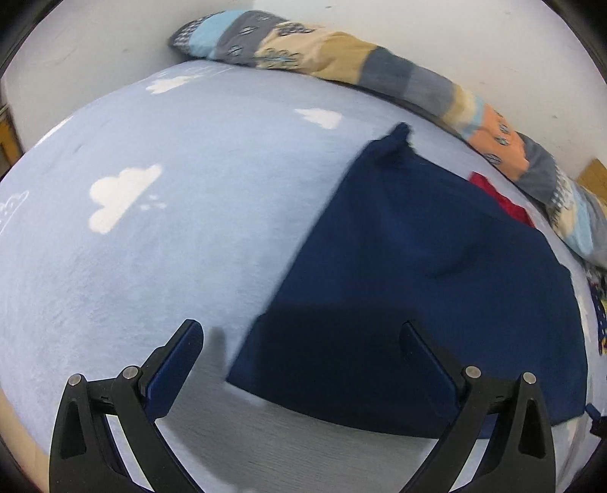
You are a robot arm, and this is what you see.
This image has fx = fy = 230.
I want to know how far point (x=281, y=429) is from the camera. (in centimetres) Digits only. 9.2
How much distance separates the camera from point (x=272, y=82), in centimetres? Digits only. 38.8
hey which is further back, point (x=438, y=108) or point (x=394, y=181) point (x=438, y=108)
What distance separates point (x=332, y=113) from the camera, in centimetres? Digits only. 32.0
